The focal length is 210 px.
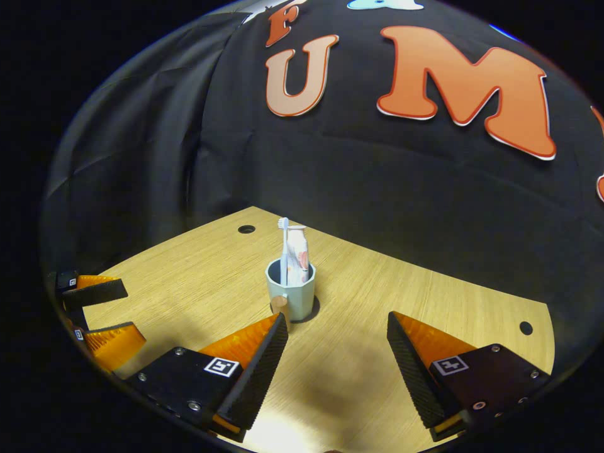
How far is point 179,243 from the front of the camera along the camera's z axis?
61.5 cm

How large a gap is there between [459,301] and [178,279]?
0.73 metres

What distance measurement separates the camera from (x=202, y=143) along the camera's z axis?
25.26 inches

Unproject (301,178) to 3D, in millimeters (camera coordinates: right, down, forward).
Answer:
(-3, -137, 498)

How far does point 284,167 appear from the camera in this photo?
0.51 m

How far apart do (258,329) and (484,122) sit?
0.41 meters

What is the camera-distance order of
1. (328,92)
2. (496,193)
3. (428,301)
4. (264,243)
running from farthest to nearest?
(264,243), (428,301), (328,92), (496,193)

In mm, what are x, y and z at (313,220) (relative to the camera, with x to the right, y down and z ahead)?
(30, -19, 556)

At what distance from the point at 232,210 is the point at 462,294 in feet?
2.73

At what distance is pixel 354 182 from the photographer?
406 mm

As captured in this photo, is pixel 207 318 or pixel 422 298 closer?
pixel 207 318

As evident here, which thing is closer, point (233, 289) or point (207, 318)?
point (207, 318)

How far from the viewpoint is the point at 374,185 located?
14.96 inches

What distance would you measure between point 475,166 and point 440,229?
6.39 inches

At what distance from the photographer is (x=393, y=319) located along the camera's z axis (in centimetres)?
12.2

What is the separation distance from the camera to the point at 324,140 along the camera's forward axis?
39.4 cm

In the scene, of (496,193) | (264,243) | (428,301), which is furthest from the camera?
(264,243)

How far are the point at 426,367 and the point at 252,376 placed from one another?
82 mm

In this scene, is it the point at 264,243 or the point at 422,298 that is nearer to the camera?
the point at 422,298

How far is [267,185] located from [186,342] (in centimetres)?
52.1

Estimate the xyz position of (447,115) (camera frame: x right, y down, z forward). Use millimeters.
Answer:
(221, -210, 215)

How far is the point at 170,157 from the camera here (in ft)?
2.14

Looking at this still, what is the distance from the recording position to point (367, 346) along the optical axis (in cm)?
29.1
